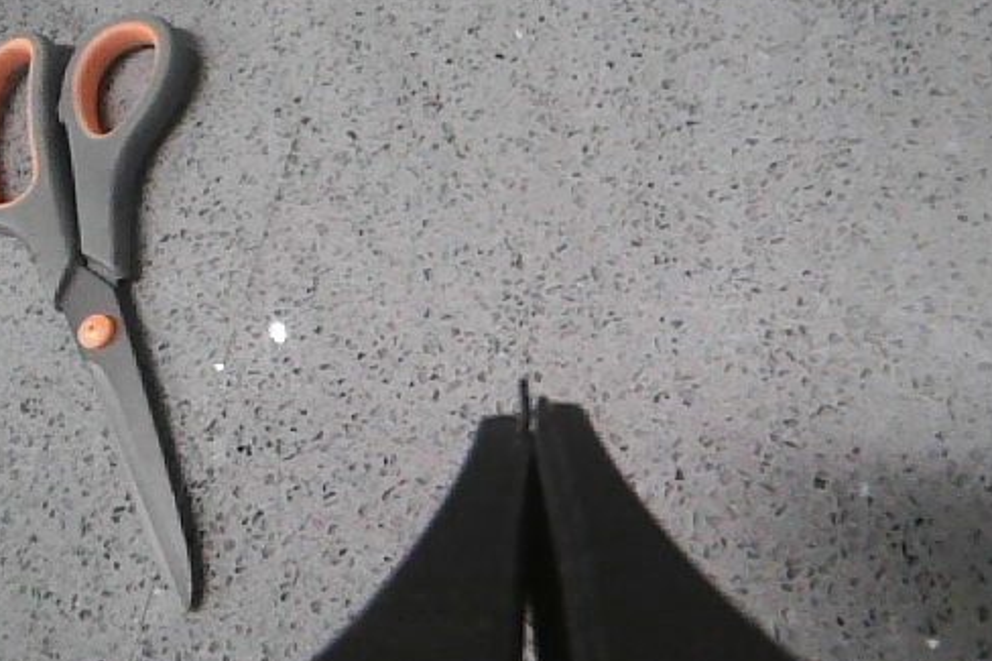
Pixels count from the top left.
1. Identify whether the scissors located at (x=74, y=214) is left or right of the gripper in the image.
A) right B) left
B
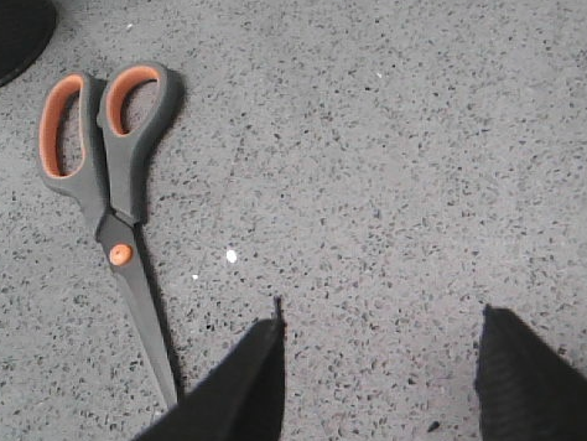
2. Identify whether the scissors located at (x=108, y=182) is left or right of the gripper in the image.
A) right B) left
B
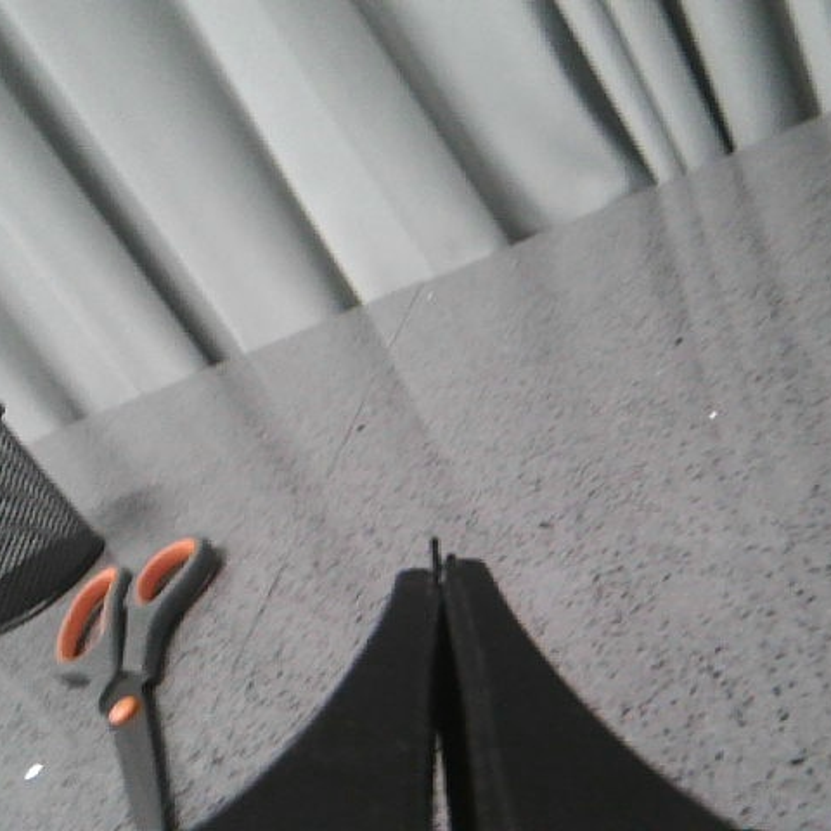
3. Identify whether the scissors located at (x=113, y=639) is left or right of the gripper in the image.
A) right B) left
B
